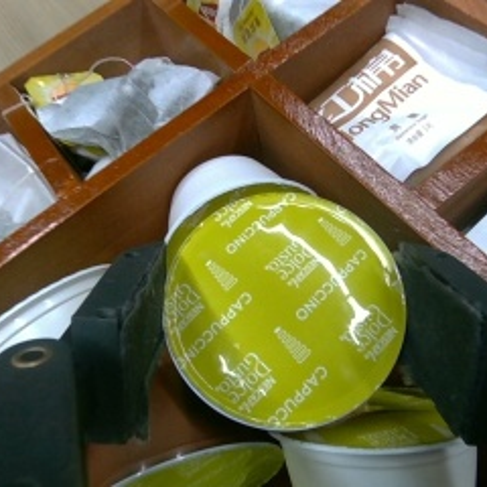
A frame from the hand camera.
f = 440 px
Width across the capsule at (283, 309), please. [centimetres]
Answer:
4.6 centimetres
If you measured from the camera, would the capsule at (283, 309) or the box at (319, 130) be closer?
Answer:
the capsule
